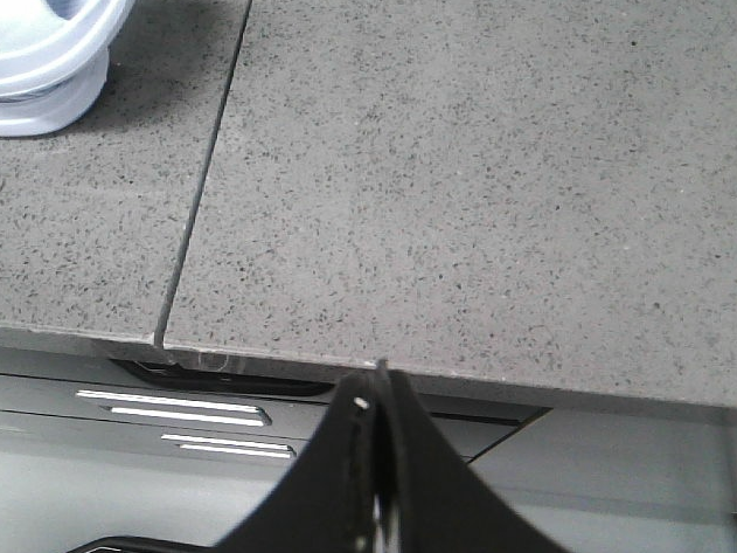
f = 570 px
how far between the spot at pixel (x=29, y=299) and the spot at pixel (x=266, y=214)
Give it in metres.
0.119 metres
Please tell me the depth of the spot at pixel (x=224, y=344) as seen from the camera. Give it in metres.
0.268 metres
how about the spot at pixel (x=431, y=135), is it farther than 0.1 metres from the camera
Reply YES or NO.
YES
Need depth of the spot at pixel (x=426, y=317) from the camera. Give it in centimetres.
27.5 centimetres
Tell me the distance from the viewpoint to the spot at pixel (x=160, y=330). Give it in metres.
0.271 metres
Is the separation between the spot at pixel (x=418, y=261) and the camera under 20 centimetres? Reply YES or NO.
NO
